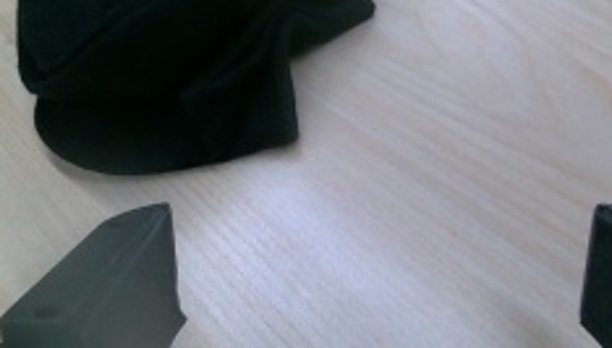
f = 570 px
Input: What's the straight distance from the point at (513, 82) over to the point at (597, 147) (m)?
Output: About 0.029 m, straight-line.
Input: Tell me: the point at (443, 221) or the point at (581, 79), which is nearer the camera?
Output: The point at (443, 221) is in front.
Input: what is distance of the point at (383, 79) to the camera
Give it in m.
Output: The depth is 0.162 m.
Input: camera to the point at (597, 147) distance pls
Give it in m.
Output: That's 0.141 m.
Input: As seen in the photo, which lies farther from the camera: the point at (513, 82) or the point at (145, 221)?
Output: That's the point at (513, 82).
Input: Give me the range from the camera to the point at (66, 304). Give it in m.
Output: It's 0.065 m away.
